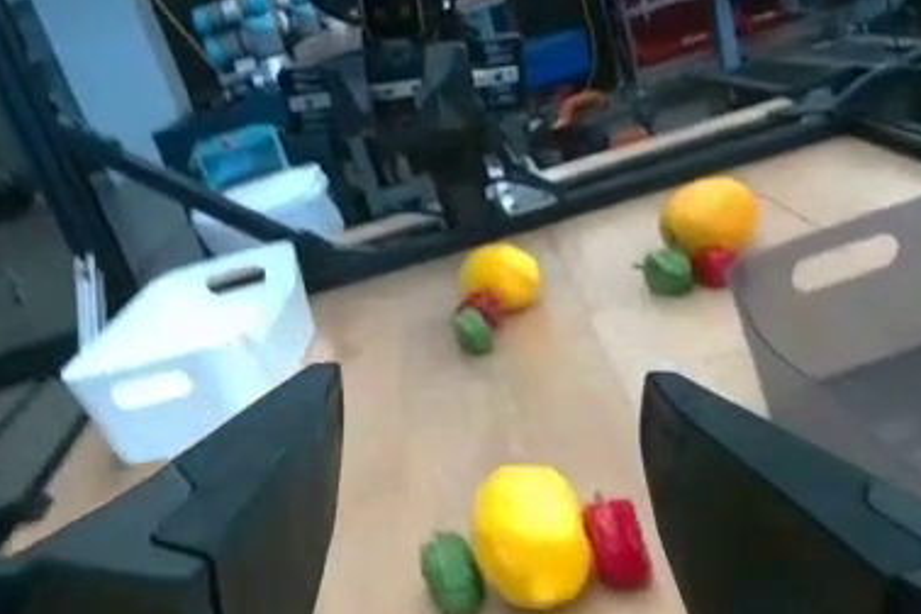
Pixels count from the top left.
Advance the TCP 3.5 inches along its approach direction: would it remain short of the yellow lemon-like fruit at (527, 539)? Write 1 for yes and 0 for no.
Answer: 1
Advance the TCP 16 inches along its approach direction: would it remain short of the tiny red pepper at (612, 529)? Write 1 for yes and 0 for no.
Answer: 0
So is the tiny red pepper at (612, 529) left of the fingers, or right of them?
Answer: Right.
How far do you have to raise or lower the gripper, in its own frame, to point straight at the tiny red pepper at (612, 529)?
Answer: 16.7 centimetres down.
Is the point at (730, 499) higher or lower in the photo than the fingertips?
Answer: Lower.
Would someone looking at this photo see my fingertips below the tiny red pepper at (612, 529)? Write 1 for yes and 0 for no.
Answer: 0.
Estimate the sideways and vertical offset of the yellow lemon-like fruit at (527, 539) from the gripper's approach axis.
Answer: 3.0 centimetres right and 15.9 centimetres down.
